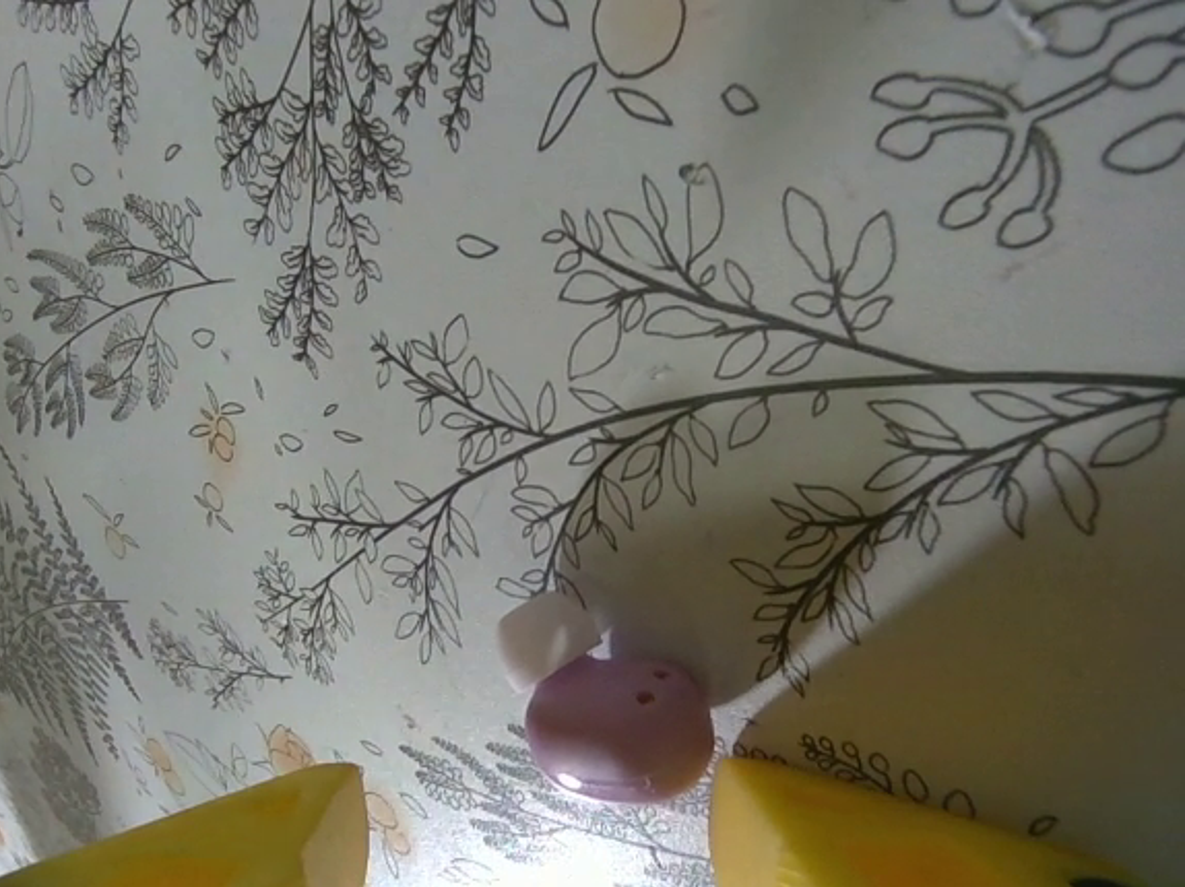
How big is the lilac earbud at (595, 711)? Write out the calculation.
True span ≈ 2.7 cm
Edges: (503, 654), (699, 776)
Span in the image = √((699 - 503)² + (776 - 654)²) = 231 px
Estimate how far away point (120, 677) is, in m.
0.211
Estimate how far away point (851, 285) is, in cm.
6.5
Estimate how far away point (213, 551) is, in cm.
15.1
